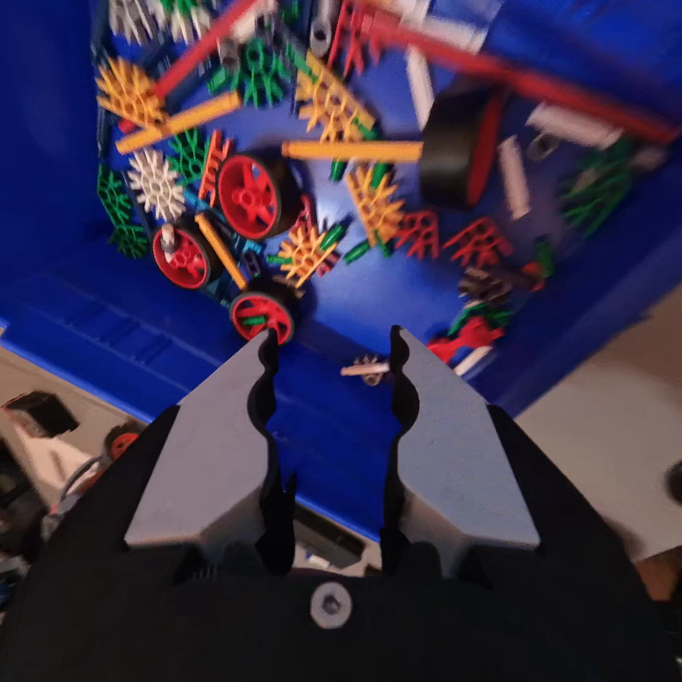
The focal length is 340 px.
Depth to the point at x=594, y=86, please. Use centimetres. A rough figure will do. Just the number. 14
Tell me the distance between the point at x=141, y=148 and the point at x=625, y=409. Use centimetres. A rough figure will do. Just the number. 33
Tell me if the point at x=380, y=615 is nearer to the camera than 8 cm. Yes
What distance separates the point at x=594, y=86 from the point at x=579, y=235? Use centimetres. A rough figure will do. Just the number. 6
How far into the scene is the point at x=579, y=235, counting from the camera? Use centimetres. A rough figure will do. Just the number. 17
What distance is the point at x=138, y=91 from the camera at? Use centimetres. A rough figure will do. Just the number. 18
